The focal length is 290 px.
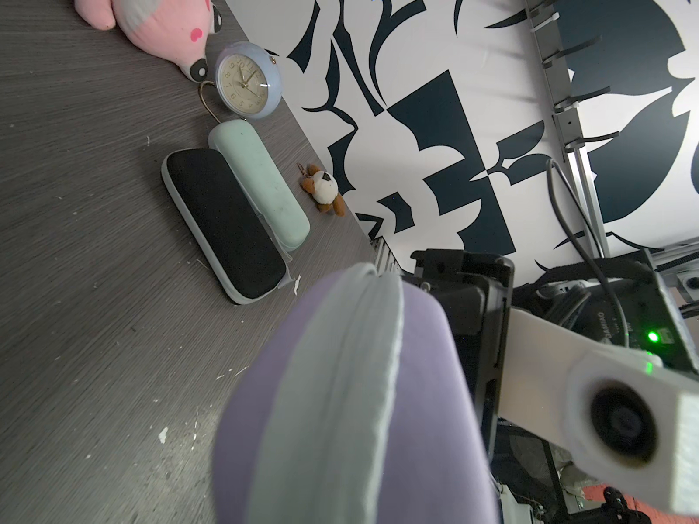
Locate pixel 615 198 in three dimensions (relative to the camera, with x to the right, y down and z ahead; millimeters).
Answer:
(540, -122, 592)

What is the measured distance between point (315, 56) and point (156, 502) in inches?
26.79

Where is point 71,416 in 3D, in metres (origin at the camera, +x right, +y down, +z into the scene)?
(-0.195, 0.101, 0.209)

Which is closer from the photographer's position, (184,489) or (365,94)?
(184,489)

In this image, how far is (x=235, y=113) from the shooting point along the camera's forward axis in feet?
1.325

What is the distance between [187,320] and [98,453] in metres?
0.111

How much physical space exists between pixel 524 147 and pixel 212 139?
58.0cm

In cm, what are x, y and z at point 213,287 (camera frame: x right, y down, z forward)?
(-15.2, 2.6, 33.0)

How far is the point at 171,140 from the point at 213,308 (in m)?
0.190

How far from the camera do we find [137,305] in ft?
0.859

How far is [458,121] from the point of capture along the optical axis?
593 millimetres

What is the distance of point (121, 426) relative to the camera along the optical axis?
230 mm

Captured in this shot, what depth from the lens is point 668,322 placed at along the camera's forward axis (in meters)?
0.136

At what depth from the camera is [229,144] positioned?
1.182 feet

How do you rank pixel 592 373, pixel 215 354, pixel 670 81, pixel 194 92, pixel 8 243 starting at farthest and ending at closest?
pixel 670 81
pixel 194 92
pixel 215 354
pixel 8 243
pixel 592 373

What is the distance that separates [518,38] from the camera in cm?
49.9

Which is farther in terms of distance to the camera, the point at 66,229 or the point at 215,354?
the point at 215,354

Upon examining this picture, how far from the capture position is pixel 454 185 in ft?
2.188

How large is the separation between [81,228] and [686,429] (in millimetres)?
356

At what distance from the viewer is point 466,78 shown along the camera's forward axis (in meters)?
0.550

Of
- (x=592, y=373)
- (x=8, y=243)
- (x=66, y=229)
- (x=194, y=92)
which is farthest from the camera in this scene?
(x=194, y=92)

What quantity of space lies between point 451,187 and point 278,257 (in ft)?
1.542
